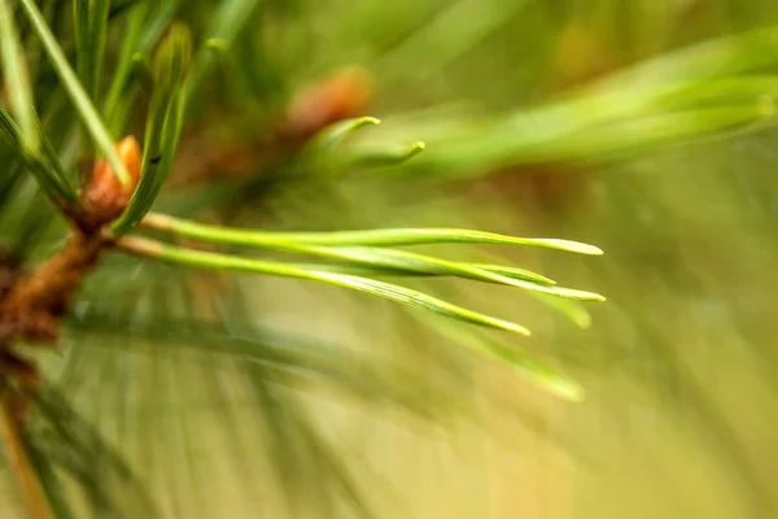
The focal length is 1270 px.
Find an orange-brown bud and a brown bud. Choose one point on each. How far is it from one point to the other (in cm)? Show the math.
Orange-brown bud: at (330, 101), depth: about 16.0 cm
Brown bud: at (110, 186), depth: about 11.5 cm
Difference across the image: about 2.2 cm
Depth difference = 16.0 - 11.5 = 4.5 cm
Straight-line distance = sqrt(difference across the image^2 + depth difference^2) = sqrt(2.2^2 + 4.5^2) = 5.0 cm
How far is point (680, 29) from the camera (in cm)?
20.4
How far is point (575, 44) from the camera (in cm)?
19.8
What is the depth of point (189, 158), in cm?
16.7
